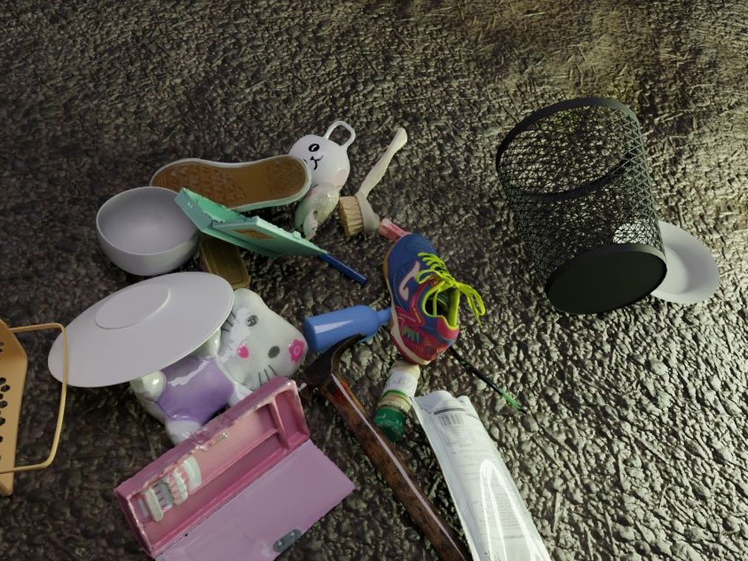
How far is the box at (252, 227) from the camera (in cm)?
105.7
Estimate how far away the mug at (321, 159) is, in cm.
120.8
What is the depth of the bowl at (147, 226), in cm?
108.3
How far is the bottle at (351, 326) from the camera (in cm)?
106.8
